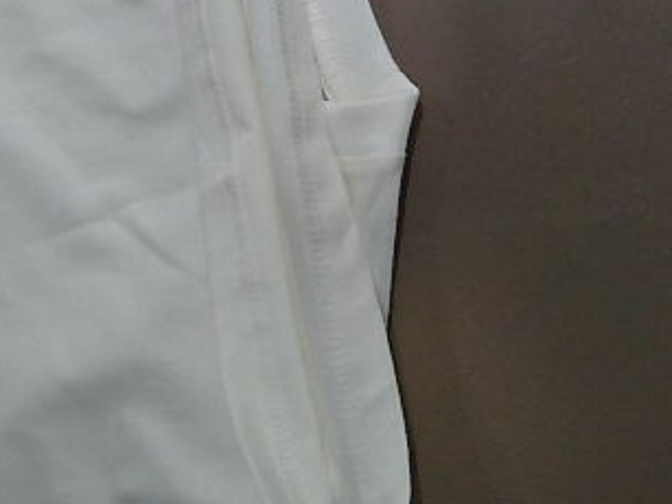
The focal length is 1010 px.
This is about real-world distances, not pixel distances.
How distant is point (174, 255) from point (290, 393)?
71 mm

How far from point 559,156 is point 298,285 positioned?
0.333 ft

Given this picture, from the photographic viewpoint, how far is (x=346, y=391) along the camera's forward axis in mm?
352

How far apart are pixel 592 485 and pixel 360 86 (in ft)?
0.50

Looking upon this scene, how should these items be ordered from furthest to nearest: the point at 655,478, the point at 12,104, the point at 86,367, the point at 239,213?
the point at 12,104 → the point at 86,367 → the point at 239,213 → the point at 655,478

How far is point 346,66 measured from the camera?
0.36m

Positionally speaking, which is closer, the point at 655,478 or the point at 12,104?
the point at 655,478

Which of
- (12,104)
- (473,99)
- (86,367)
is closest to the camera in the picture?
(473,99)

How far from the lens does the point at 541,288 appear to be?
1.073 feet

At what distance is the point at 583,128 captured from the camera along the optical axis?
322 millimetres

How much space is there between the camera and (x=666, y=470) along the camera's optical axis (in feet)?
1.01

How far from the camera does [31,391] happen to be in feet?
1.36

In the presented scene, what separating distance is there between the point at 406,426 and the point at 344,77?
0.12m

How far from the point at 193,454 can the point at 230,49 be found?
0.15 metres

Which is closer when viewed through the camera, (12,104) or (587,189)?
(587,189)

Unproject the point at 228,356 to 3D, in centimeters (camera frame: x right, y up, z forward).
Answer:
(-3.8, -3.7, 37.3)

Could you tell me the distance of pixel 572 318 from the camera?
322mm

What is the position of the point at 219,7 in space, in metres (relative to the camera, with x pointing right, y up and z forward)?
(-0.044, 0.093, 0.383)

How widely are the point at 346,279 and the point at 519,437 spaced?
0.253ft

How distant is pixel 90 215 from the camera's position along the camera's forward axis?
41.1 cm

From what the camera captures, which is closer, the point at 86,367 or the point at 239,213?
the point at 239,213

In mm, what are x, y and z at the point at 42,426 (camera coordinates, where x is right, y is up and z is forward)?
(-113, -66, 411)

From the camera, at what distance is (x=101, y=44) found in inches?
16.31
